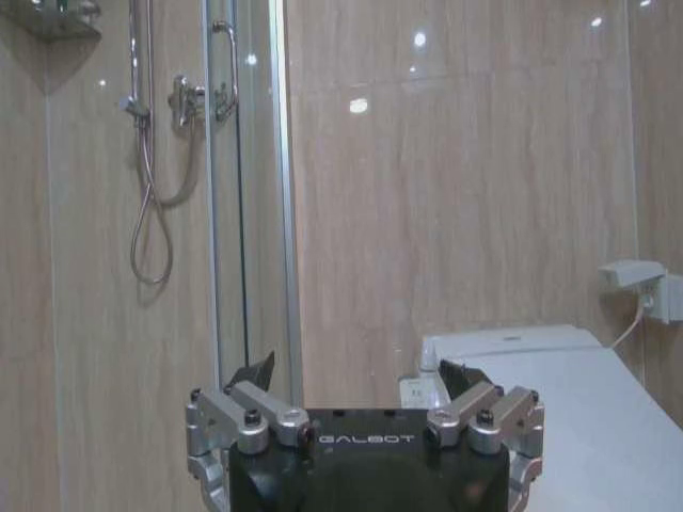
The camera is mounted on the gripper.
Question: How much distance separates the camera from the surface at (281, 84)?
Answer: It's about 111.7 cm away.

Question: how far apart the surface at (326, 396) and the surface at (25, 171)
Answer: About 111.1 cm.

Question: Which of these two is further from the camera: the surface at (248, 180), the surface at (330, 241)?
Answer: The surface at (330, 241), I'd say.

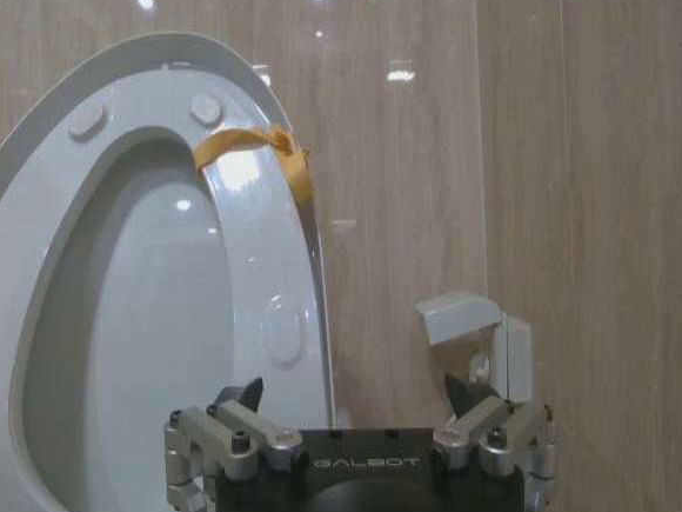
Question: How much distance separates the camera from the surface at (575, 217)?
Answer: It's about 46.1 cm away.

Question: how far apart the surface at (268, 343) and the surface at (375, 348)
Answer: About 36.5 cm.

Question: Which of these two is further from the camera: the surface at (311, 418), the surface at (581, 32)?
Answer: The surface at (581, 32), I'd say.

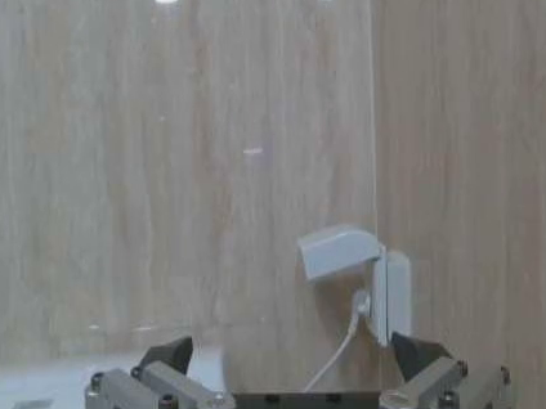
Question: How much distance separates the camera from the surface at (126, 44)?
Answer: It's about 70.6 cm away.

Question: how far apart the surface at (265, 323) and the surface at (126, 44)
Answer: About 41.7 cm.

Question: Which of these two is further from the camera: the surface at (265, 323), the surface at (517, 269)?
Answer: The surface at (265, 323), I'd say.

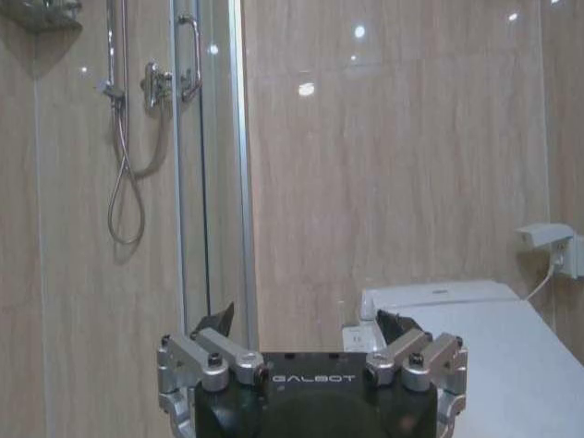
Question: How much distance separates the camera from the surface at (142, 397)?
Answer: It's about 109.9 cm away.

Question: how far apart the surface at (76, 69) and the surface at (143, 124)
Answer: About 33.9 cm.

